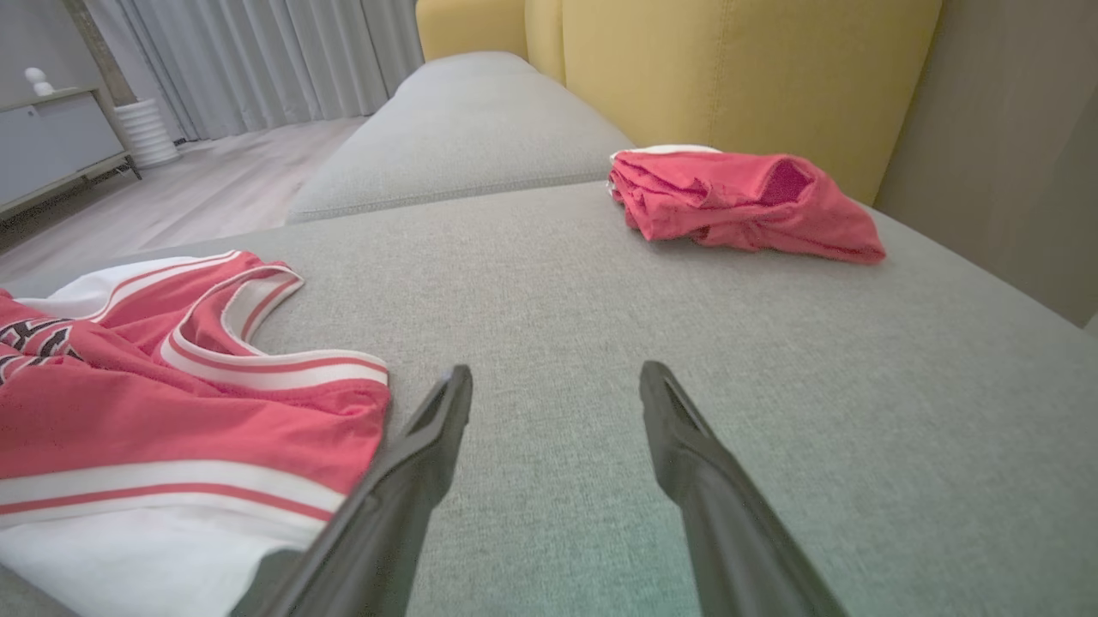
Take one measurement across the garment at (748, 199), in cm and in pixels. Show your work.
Real span ≈ 6.4 cm
Edges: (743, 249), (754, 155)
Span in pixels = √((754 - 743)² + (249 - 155)²) = 95 px
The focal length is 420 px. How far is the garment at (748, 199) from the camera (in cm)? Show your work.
Depth = focal length × real span / span in pixels = 420 × 6.4 / 95 = 28.3 cm
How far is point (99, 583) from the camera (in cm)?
13.0
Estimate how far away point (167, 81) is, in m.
2.883
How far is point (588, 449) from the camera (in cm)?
17.4
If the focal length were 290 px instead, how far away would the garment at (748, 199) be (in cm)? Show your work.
Depth = focal length × real span / span in pixels = 290 × 6.4 / 95 = 19.5 cm
